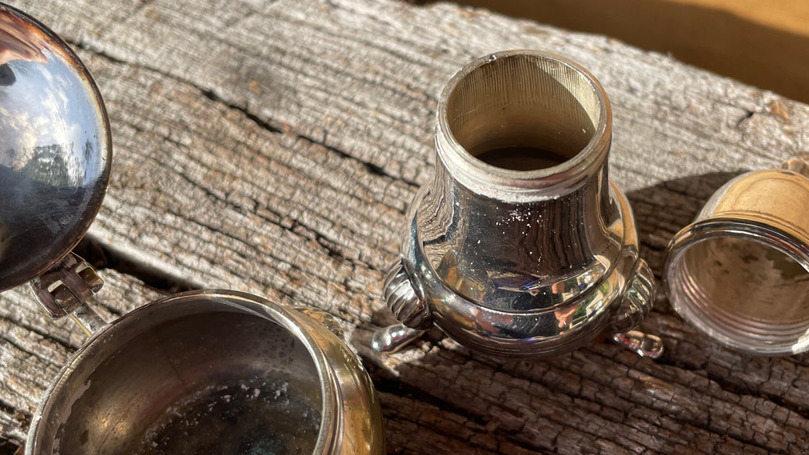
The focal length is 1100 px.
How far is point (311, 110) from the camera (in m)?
0.216
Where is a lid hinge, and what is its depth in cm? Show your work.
Location: (70, 292)
Endpoints: (50, 268), (101, 328)
Size in the image = sqrt((101 - 50)**2 + (328 - 268)**2) = 79 px
True size ~ 1.2 cm
Distance = focal length * true size / size in the image = 1100 * 1.2 / 79 = 16.7 cm
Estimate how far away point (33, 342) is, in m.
0.193
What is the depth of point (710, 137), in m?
0.208
